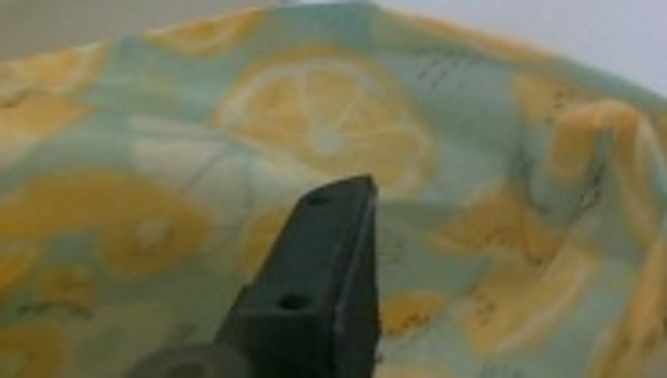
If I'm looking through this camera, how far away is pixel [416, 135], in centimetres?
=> 18.1
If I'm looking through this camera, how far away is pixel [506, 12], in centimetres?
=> 39.2
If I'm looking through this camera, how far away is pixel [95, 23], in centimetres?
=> 36.4
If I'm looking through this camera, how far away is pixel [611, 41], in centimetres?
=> 35.3
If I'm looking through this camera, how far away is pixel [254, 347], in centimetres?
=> 7.3
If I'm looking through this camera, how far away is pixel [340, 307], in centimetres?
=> 7.5
